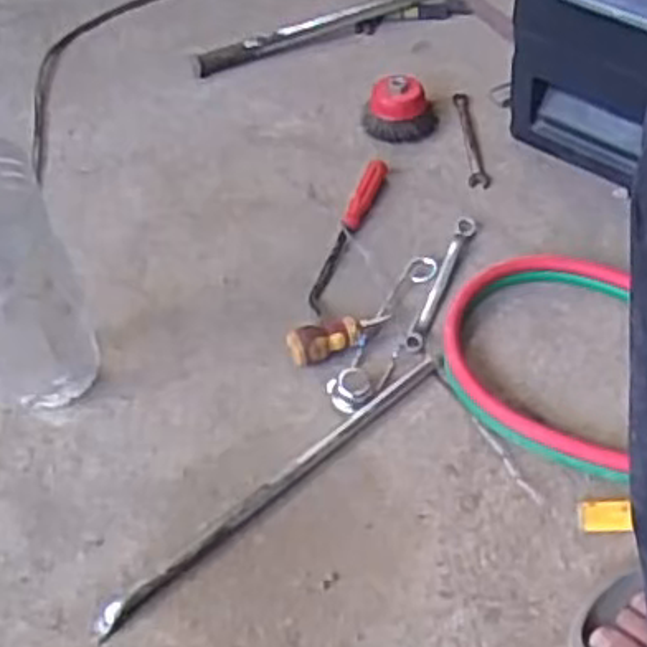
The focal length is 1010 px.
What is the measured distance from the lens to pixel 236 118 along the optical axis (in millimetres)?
1112

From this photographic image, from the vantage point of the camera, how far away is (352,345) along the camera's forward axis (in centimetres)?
86.3

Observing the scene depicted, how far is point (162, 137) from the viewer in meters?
1.095

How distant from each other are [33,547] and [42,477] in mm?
60

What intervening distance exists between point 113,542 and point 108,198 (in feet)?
1.260

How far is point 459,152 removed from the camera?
1.051 metres

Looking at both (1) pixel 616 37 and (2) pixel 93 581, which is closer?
(2) pixel 93 581

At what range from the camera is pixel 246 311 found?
91.2 centimetres

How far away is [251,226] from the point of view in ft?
3.230

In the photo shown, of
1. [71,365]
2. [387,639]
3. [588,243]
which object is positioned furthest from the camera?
[588,243]

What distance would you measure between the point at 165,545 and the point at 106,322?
0.234 metres

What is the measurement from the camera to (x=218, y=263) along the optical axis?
0.953 meters

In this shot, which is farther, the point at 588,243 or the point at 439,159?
the point at 439,159

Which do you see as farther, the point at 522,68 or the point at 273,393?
the point at 522,68

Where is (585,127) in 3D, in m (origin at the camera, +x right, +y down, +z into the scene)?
(0.264, -0.198, 0.989)

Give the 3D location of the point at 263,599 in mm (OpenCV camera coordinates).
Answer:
(-40, 193, 734)

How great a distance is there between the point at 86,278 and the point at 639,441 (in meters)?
0.595

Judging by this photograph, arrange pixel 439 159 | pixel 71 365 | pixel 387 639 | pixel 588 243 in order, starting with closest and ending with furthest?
pixel 387 639, pixel 71 365, pixel 588 243, pixel 439 159

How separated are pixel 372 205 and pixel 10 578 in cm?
45.9

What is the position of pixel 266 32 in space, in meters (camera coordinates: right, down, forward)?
(-0.066, -0.347, 1.208)

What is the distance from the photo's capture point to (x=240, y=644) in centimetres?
71.4

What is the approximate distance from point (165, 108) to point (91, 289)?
0.280 metres

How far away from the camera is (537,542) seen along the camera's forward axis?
2.426ft
